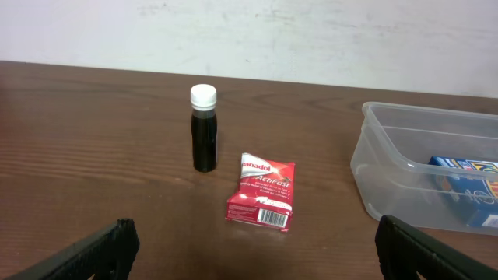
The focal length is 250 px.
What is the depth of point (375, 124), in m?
0.288
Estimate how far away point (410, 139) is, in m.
0.341
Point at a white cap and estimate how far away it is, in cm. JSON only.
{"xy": [203, 92], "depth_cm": 28.9}
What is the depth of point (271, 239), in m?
0.270
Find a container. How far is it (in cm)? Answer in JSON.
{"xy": [410, 133], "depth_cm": 33.4}
